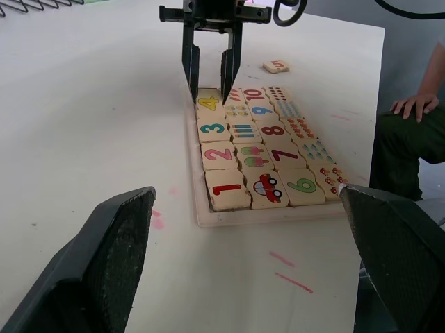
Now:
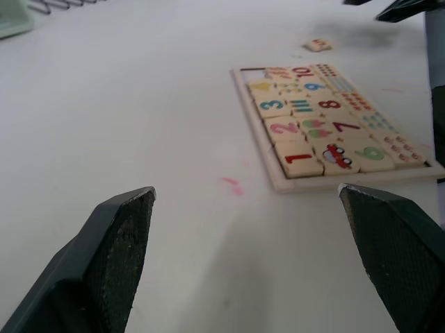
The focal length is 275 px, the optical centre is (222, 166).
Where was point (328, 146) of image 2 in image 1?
[261, 176]
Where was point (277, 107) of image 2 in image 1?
[218, 131]
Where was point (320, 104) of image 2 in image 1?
[263, 130]
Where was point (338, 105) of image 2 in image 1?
[282, 132]
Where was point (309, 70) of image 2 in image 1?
[260, 92]
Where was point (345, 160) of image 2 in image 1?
[275, 192]
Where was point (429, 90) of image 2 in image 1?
[375, 118]
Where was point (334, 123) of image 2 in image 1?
[272, 151]
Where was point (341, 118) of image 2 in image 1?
[281, 146]
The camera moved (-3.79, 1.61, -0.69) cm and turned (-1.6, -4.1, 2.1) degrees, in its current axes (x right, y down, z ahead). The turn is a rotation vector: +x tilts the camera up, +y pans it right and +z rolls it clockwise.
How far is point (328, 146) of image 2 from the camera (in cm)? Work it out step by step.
Match in image 1: (261, 176)
Lens distortion: small
Corrected for the turn = (261, 176) rotated by (1.6, 4.1, -2.1) degrees = (281, 167)
Disparity in x = 281 - 328 = -47 px
Pixels from centre = 281 - 222 = 59 px
Depth = (focal length · move right - pixels from centre · move ahead) / disparity = (275 · (-3.79) - 59 · (-0.69)) / (-47) = (-1042.25 - (-40.71)) / (-47) = -1001.54 / (-47) = 21.3 cm
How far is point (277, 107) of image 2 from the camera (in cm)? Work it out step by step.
Match in image 1: (218, 131)
Lens distortion: small
Corrected for the turn = (218, 131) rotated by (1.6, 4.1, -2.1) degrees = (236, 123)
Disparity in x = 236 - 277 = -41 px
Pixels from centre = 236 - 222 = 14 px
Depth = (focal length · move right - pixels from centre · move ahead) / disparity = (275 · (-3.79) - 14 · (-0.69)) / (-41) = (-1042.25 - (-9.66)) / (-41) = -1032.59 / (-41) = 25.2 cm
